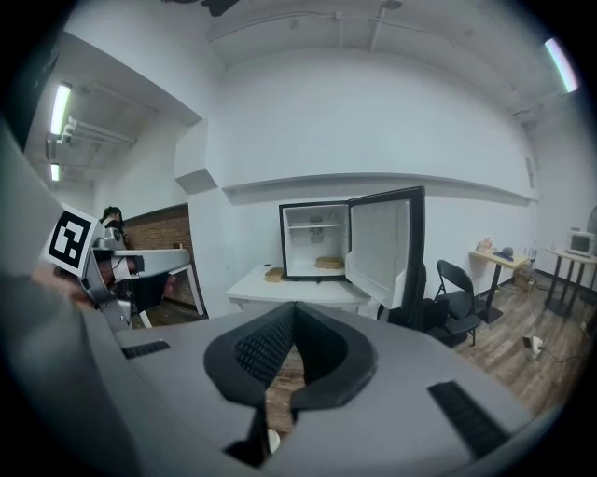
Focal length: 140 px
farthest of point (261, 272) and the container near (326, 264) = point (261, 272)
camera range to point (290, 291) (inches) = 30.8
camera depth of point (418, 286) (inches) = 14.3
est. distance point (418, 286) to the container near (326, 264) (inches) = 23.6
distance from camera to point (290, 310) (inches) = 3.8
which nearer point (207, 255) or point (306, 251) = point (306, 251)
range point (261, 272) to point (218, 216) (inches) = 24.8
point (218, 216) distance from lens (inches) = 45.7
